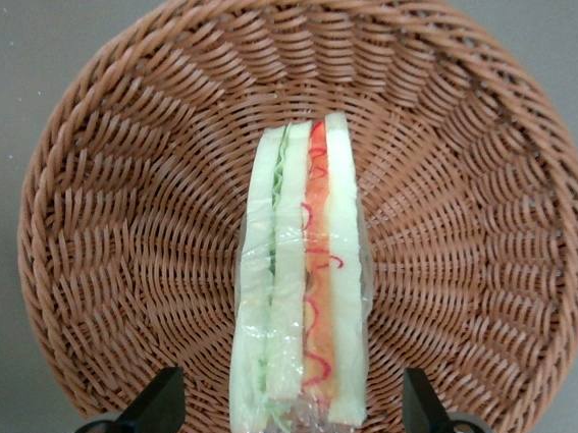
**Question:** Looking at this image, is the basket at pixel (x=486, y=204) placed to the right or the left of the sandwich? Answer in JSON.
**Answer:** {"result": "right"}

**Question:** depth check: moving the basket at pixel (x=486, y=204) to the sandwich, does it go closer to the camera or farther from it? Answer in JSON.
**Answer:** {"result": "closer"}

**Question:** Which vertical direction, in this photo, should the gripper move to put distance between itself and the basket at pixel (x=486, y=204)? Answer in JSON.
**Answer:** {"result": "down"}

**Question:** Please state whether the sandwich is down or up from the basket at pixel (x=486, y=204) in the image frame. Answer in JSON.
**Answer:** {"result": "down"}

